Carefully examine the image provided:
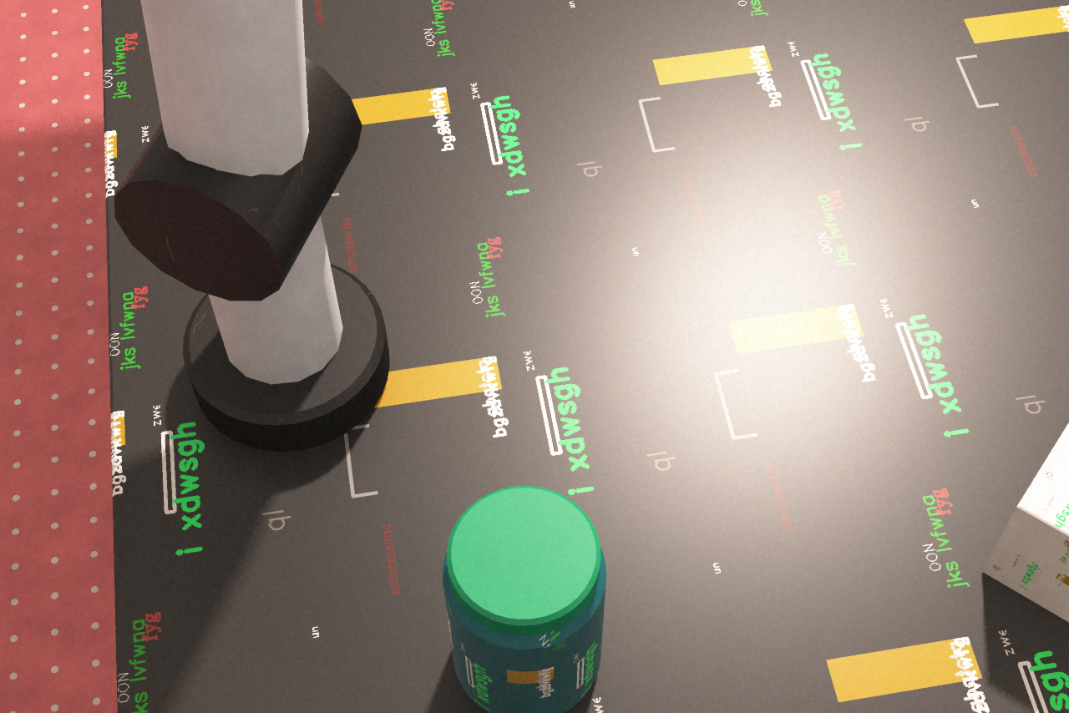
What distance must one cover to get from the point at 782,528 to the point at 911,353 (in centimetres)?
13.3

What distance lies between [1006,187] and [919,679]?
31.6cm

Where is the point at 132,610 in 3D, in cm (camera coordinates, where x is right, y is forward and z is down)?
(-19.9, 76.9, 12.6)

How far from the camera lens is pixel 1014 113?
37.11 inches

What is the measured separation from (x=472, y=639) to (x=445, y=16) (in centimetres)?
46.9

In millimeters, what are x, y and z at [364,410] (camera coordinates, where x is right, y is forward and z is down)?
(-89, 819, 28)

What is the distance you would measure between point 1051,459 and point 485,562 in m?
0.276

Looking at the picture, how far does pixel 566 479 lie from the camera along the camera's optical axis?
80.7cm

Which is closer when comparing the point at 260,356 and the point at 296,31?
the point at 296,31

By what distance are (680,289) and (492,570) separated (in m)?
0.272

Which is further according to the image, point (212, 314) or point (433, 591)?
point (212, 314)

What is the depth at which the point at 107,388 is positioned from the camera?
1.896 m

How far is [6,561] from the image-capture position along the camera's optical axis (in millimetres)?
1770

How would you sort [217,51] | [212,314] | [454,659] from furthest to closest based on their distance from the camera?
1. [212,314]
2. [454,659]
3. [217,51]

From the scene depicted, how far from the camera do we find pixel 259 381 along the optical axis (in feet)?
2.626

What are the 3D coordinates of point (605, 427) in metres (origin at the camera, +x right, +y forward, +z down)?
(0.037, 0.824, 0.037)

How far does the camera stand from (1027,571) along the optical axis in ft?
2.462

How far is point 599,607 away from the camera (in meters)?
0.671

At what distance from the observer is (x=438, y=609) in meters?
0.768

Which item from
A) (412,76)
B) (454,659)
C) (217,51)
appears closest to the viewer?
(217,51)

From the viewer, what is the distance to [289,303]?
747 mm

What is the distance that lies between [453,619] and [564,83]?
404 mm

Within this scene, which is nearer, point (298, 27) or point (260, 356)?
point (298, 27)
